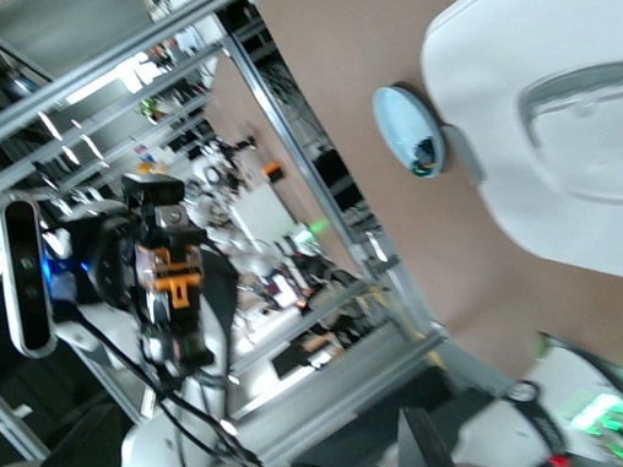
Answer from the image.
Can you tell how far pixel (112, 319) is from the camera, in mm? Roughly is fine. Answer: roughly 323 mm
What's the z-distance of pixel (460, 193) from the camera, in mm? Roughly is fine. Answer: roughly 861 mm
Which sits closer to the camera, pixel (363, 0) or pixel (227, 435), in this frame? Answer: pixel (227, 435)
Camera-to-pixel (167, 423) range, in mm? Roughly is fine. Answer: roughly 419 mm
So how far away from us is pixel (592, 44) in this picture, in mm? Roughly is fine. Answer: roughly 275 mm
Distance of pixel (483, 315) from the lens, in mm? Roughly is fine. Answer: roughly 1106 mm
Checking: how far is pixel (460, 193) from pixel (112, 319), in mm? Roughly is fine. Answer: roughly 686 mm
